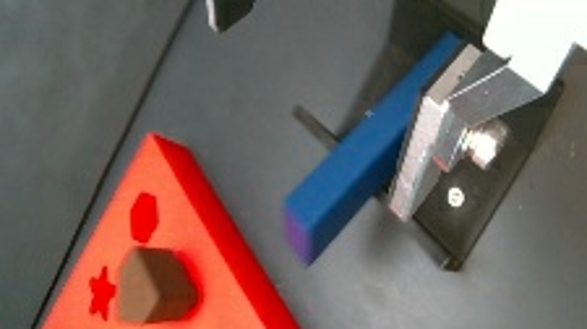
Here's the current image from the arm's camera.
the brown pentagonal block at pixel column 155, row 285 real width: 5.4 centimetres
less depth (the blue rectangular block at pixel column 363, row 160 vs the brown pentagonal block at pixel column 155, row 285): the blue rectangular block
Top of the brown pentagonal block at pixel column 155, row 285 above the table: 10.0 centimetres
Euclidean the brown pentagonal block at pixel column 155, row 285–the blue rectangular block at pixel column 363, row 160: 15.8 centimetres
